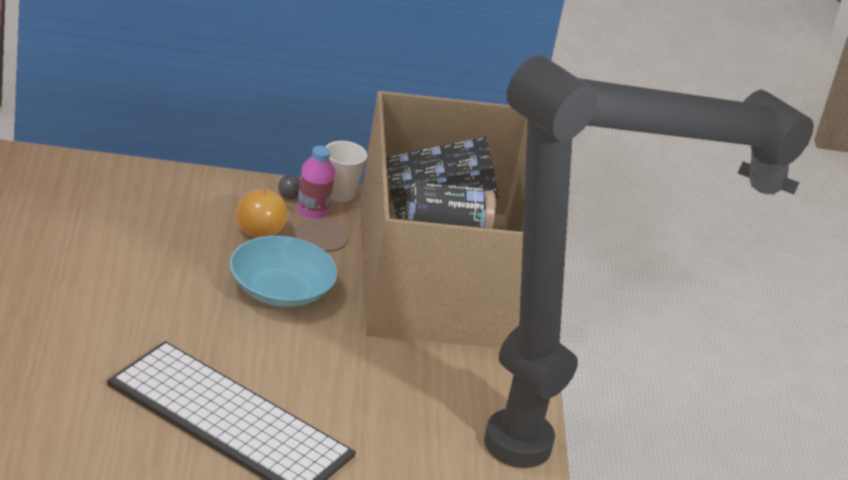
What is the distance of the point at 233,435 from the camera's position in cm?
271.3

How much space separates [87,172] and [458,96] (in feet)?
2.48

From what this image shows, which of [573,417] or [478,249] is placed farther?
[573,417]

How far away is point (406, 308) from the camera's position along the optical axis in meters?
2.95

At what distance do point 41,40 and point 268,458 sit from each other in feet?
3.91

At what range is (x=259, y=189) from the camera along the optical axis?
313.4cm

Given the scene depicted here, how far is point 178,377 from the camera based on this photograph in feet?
9.18

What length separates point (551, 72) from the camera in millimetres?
2373

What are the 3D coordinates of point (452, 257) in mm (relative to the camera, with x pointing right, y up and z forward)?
(43, -27, 2898)

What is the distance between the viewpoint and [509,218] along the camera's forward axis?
326.6 cm

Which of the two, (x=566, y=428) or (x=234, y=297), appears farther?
(x=566, y=428)

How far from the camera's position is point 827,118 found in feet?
16.29

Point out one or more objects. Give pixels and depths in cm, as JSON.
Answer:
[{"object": "keyboard", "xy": [229, 417], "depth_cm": 274.3}, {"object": "cup", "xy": [346, 168], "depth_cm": 322.3}]

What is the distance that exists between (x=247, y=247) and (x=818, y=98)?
102.93 inches

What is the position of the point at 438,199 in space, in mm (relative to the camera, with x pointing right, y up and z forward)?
(23, 63, 2955)

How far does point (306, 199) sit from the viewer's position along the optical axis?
320.1cm

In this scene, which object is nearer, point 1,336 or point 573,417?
point 1,336

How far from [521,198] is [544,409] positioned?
52.4cm
